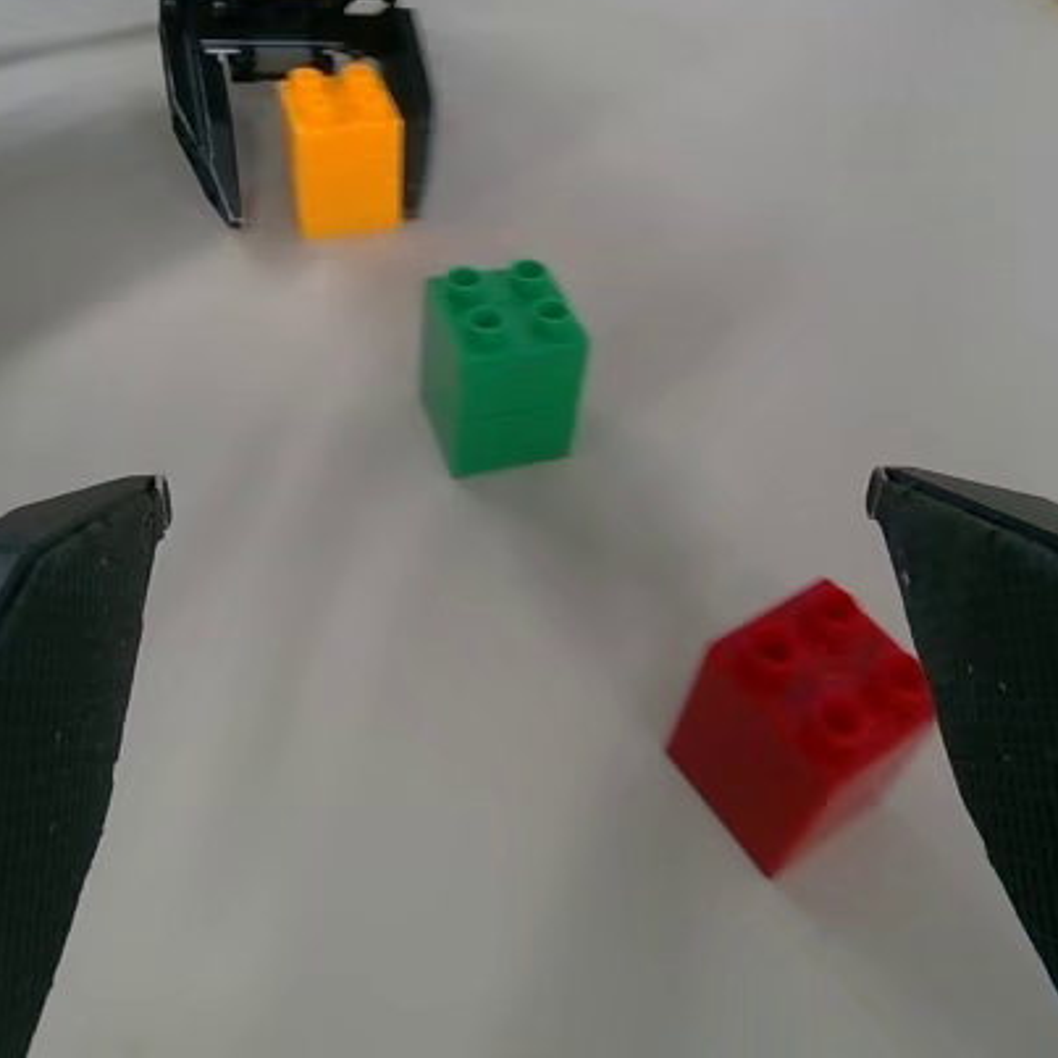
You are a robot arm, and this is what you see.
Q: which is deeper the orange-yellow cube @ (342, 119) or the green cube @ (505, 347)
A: orange-yellow cube
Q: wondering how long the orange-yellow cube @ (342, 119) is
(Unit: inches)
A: 1.9
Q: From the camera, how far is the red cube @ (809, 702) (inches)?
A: 6.7
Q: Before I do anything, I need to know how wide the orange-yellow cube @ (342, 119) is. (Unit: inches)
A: 1.3
